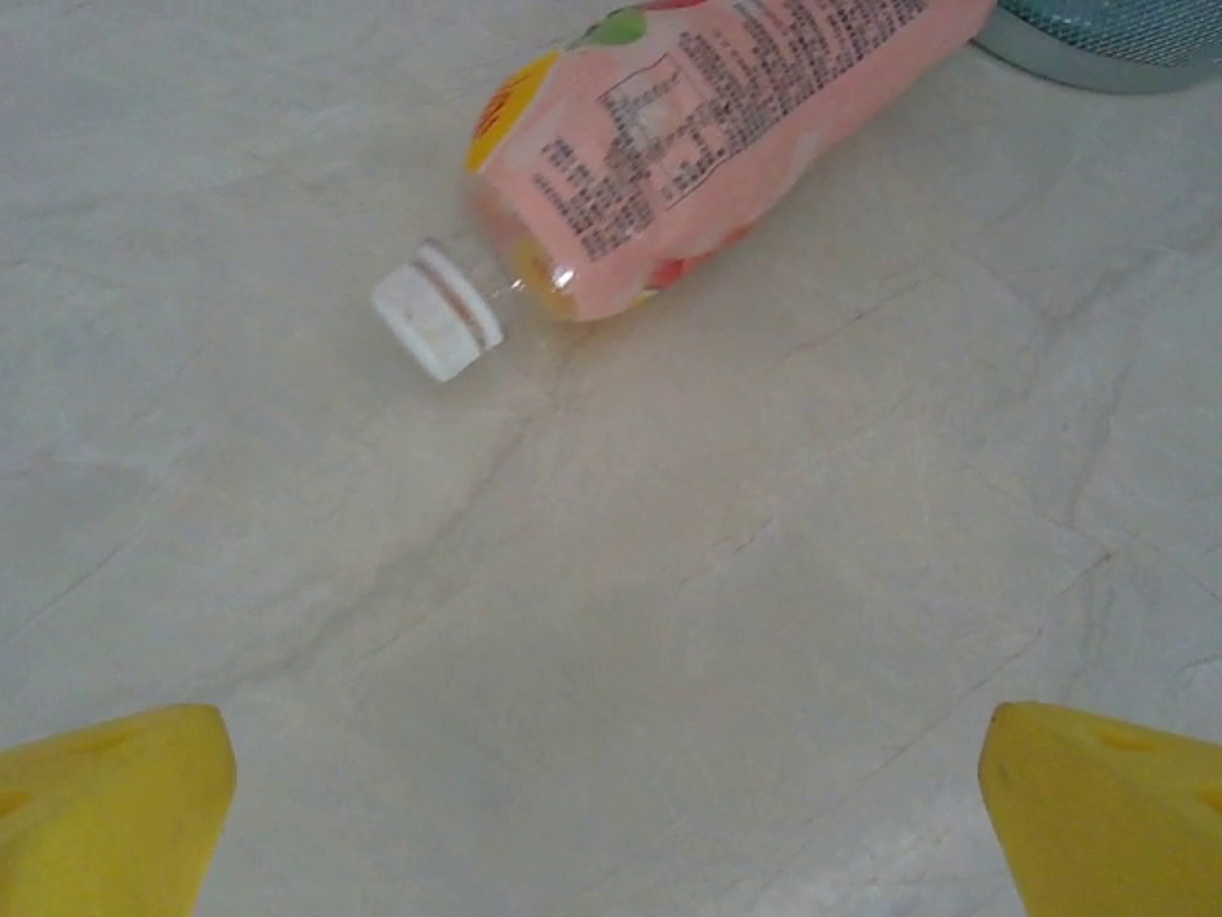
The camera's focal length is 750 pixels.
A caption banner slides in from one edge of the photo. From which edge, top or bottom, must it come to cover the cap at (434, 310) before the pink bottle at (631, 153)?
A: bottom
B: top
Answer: A: bottom
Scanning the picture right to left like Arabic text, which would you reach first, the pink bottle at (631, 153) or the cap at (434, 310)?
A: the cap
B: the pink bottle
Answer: B: the pink bottle
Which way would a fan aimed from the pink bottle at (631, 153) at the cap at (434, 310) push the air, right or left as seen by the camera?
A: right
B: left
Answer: B: left
